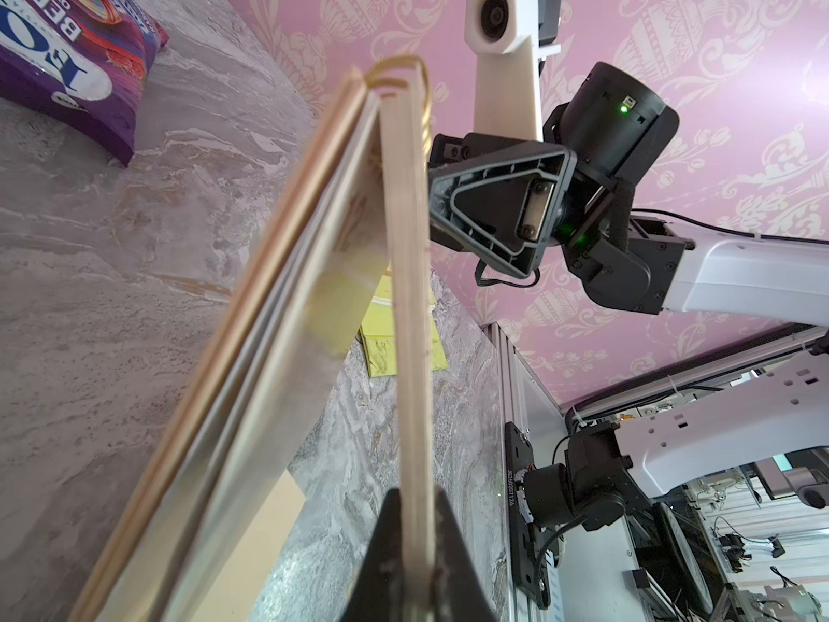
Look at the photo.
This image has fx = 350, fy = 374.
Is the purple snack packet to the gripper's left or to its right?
left
